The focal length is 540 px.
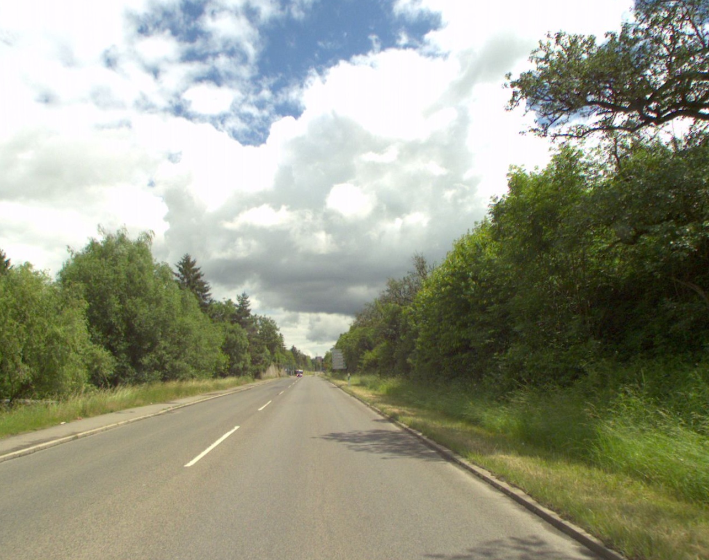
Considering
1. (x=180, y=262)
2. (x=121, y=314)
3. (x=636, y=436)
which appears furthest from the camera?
(x=180, y=262)

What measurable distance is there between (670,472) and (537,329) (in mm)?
9648

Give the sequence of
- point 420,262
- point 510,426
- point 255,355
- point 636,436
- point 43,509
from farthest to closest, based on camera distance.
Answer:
point 255,355, point 420,262, point 510,426, point 636,436, point 43,509

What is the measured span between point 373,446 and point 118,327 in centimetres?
2949

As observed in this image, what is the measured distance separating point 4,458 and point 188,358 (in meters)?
29.5

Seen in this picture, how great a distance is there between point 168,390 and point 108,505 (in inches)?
1044

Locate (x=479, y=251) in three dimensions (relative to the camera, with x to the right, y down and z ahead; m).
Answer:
(4.07, -0.83, 18.83)

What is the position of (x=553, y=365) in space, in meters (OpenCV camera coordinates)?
(5.26, 2.33, 14.73)

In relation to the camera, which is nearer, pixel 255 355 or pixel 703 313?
pixel 703 313

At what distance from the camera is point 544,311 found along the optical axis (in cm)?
1639

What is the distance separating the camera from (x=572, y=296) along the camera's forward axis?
17.2 m

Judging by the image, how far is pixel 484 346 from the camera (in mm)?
19318

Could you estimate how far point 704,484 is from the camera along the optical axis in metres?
6.10

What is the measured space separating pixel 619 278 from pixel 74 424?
17.1 meters

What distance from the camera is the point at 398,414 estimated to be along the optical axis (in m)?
15.5

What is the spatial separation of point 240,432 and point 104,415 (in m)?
9.40

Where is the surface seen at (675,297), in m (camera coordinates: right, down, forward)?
(8.38, 0.56, 15.13)

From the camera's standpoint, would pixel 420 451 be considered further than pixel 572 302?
No

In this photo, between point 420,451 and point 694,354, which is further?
point 694,354

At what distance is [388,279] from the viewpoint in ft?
148

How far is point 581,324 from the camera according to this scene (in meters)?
15.2

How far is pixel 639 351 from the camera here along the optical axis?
1452 centimetres

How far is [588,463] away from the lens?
27.9 ft
